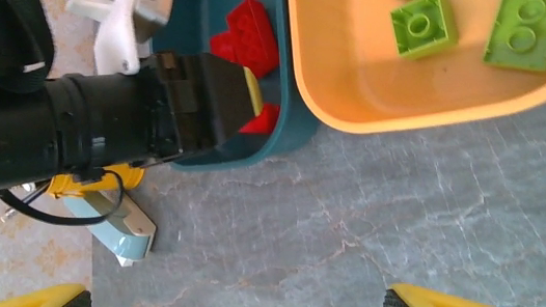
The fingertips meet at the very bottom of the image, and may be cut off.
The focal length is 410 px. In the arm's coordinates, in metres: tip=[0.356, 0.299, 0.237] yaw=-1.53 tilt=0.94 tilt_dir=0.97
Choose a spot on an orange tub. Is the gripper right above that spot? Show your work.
Orange tub: at (345, 60)
Where the gripper would land: (503, 220)
Offset right in the picture ≈ -0.092 m
Offset up in the picture ≈ 0.112 m
Picture right, in the arm's axes = (cos(yaw), sin(yaw)) = (cos(-1.53), sin(-1.53)) = (0.041, -0.999)
Picture up, in the arm's axes = (-sin(yaw), cos(yaw)) = (0.999, 0.041)
Move = offset right · picture right + offset up · picture up = -0.092 · (0.041, -0.999) + 0.112 · (0.999, 0.041) = (0.108, 0.097) m
New position = tip + move = (0.356, 0.299) + (0.108, 0.097) = (0.464, 0.396) m
Length of the move = √(0.108² + 0.097²) = 0.145 m
Lined up (within 0.02 m)? 0.145 ≥ 0.02, so no
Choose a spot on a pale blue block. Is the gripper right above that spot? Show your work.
Pale blue block: at (124, 229)
Where the gripper would land: (503, 220)
Offset right in the picture ≈ -0.375 m
Offset up in the picture ≈ -0.039 m
Picture right, in the arm's axes = (cos(yaw), sin(yaw)) = (cos(-1.53), sin(-1.53)) = (0.041, -0.999)
Picture up, in the arm's axes = (-sin(yaw), cos(yaw)) = (0.999, 0.041)
Move = offset right · picture right + offset up · picture up = -0.375 · (0.041, -0.999) + (-0.039) · (0.999, 0.041) = (-0.054, 0.373) m
New position = tip + move = (0.356, 0.299) + (-0.054, 0.373) = (0.302, 0.672) m
Length of the move = √((-0.054)² + 0.373²) = 0.377 m
Lined up (within 0.02 m)? 0.377 ≥ 0.02, so no
